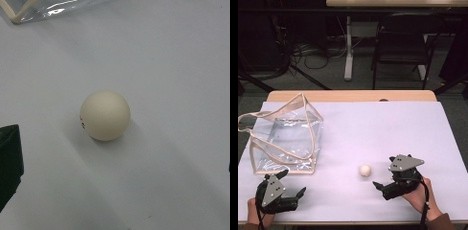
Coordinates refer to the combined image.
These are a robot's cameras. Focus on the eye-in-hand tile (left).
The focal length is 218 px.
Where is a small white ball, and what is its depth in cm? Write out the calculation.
Pixel: (105, 115)
Opposite edges: (80, 115), (130, 115)
Apparent size = 130 - 80 = 50 px
Actual size ≈ 3.8 cm
Distance from the camera = focal length * actual size / apparent size = 218 * 3.8 / 50 = 16.6 cm
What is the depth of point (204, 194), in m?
0.166
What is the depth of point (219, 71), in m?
0.250
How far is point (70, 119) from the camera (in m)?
0.193
